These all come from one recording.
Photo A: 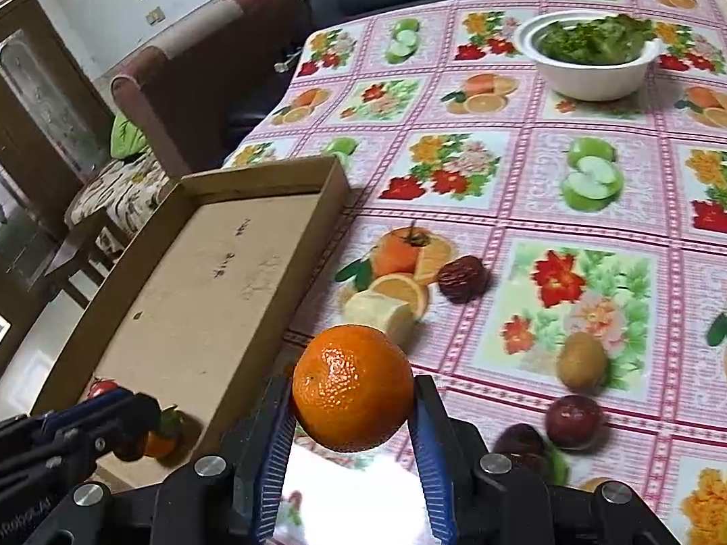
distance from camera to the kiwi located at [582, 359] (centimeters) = 17.1
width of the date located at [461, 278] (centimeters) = 3.2
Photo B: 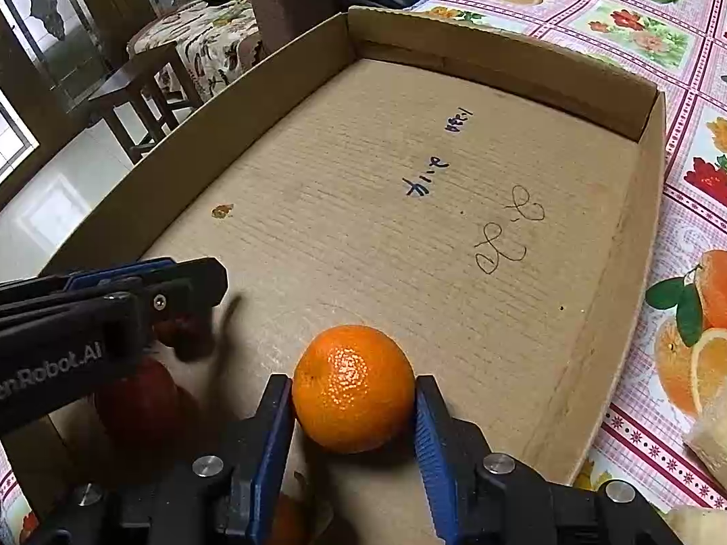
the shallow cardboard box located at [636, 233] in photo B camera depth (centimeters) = 12.6
